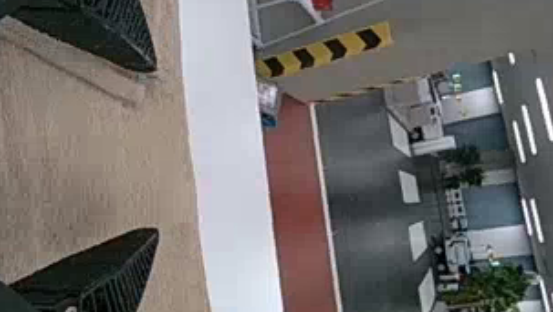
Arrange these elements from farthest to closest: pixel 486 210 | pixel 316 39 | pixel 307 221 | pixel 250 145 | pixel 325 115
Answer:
1. pixel 486 210
2. pixel 325 115
3. pixel 307 221
4. pixel 316 39
5. pixel 250 145

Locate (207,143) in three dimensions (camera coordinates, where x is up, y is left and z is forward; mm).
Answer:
(13, 66, 389)

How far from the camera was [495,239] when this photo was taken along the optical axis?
39.614ft

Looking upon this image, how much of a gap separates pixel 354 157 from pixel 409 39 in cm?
233.2

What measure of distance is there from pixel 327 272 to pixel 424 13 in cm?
195.5

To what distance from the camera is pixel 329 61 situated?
2174mm

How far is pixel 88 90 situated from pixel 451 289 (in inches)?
350.99

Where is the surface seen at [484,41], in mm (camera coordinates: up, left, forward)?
(650, -1175, 2137)

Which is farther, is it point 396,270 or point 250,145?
point 396,270

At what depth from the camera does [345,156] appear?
3.948 metres

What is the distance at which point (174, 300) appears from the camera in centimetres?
30.1

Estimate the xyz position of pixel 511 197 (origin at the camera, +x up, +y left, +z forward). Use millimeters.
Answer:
(-1341, -7491, 12068)

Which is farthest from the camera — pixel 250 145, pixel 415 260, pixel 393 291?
pixel 415 260

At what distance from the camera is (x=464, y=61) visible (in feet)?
7.930

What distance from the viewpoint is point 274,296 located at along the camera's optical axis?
0.449 meters

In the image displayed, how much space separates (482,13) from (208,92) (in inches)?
74.58

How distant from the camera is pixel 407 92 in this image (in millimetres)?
6531

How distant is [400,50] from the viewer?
214.8 centimetres

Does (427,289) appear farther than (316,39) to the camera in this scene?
Yes

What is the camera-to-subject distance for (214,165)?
0.393 m

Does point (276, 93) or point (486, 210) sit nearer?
point (276, 93)

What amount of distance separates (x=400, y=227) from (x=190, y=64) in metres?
5.725

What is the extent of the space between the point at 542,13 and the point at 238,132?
83.46 inches
